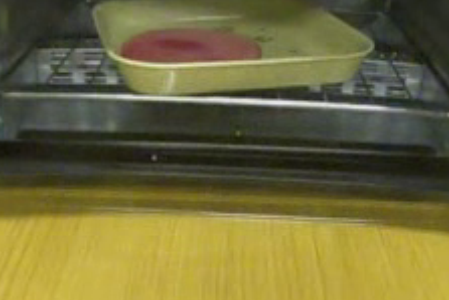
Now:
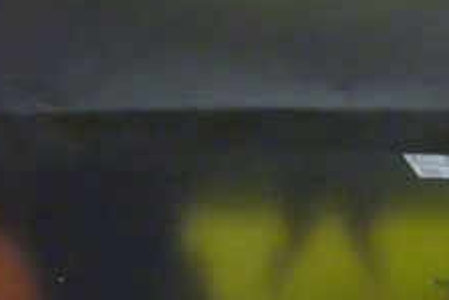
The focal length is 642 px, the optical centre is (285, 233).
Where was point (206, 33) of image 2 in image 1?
out of view
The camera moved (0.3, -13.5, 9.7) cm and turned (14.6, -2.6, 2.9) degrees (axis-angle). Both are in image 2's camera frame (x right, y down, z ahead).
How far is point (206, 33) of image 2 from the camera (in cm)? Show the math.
Match in image 1: out of view, so can't triangulate
Depth ≈ 51.1 cm
